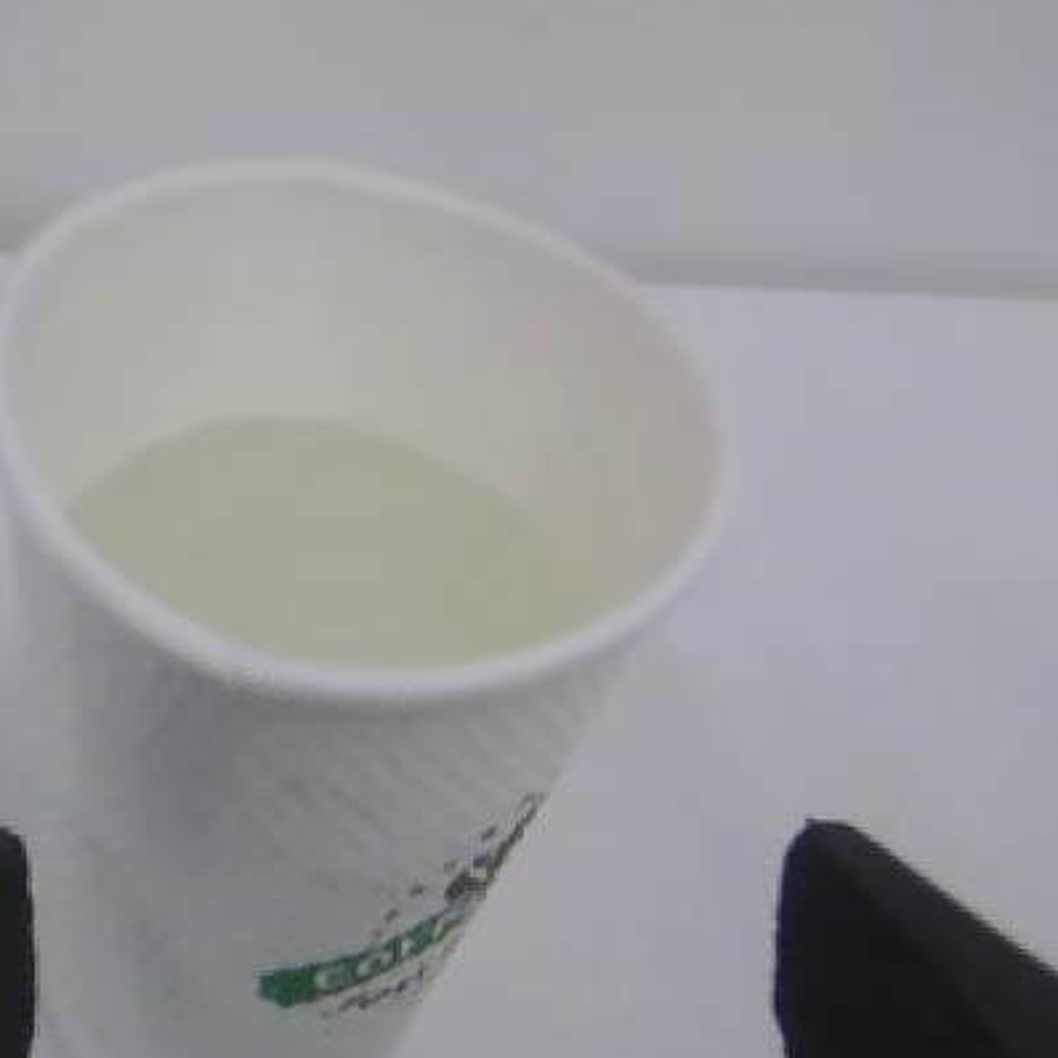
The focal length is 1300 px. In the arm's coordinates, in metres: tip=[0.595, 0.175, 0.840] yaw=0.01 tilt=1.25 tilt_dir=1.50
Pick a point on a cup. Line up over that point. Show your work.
Cup: pixel (330, 705)
Where the gripper would land: (404, 923)
Error right in the picture: about -0.012 m
Error up in the picture: about 0.000 m
Picture right, in the arm's axes = (cos(yaw), sin(yaw)) = (cos(0.01), sin(0.01)) = (1.000, 0.010)
Picture up, in the arm's axes = (-sin(yaw), cos(yaw)) = (-0.010, 1.000)
Move = error right * picture right + error up * picture up = -0.012 * (1.000, 0.010) + 0.000 * (-0.010, 1.000) = (-0.012, 0.000) m
Goal = tip + move = (0.595, 0.175) + (-0.012, 0.000) = (0.583, 0.175) m
Distance to move = sqrt((-0.012)^2 + 0.000^2) = 0.012 m
Lined up to begin with (within 0.02 m)? 0.012 < 0.02, so yes
